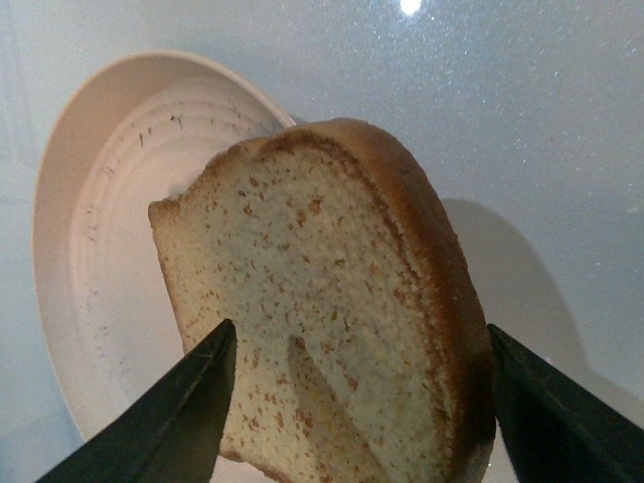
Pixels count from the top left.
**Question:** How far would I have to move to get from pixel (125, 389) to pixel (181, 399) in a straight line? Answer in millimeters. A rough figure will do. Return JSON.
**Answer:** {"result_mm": 191}

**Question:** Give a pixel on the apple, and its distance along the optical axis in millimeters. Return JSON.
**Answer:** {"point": null, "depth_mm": null}

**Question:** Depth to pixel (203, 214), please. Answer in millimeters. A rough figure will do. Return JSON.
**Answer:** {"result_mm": 142}

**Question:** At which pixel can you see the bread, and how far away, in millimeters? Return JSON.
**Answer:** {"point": [322, 302], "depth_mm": 102}

